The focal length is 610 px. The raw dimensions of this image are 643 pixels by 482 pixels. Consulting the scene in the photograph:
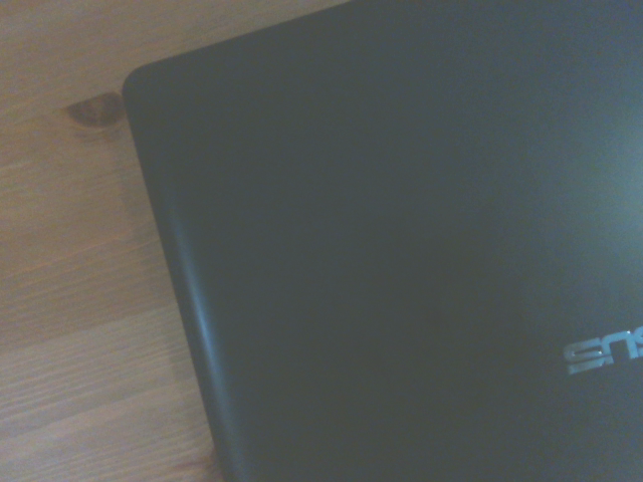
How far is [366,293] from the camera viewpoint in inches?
8.87

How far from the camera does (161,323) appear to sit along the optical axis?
0.803ft

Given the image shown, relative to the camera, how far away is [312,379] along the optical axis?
22.6 centimetres

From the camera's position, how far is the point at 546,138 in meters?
0.223

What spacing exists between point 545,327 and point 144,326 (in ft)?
0.503

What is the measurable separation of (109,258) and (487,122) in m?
0.158

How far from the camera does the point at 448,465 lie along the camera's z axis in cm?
22.0

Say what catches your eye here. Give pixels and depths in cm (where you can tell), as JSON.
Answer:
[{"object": "silver logo", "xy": [603, 354]}, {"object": "black lid", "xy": [381, 241], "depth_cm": 22.6}]

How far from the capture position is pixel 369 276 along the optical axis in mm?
226

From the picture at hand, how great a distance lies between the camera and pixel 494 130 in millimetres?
224

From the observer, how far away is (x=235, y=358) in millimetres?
230

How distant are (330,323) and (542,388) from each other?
0.258 feet

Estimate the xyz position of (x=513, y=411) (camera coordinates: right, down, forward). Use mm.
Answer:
(70, 58, 219)

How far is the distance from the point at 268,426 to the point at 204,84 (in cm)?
13.3

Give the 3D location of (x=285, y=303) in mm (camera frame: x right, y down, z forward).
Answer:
(-12, 21, 228)
